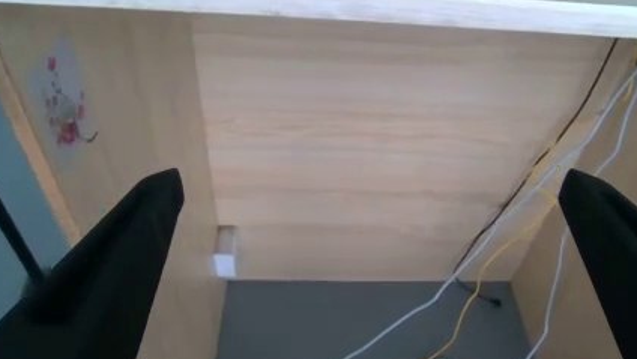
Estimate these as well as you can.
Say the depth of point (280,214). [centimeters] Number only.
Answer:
105.7
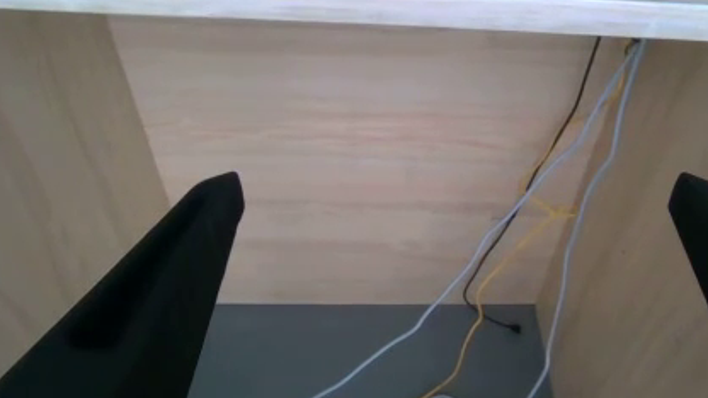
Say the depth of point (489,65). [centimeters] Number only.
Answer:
80.5
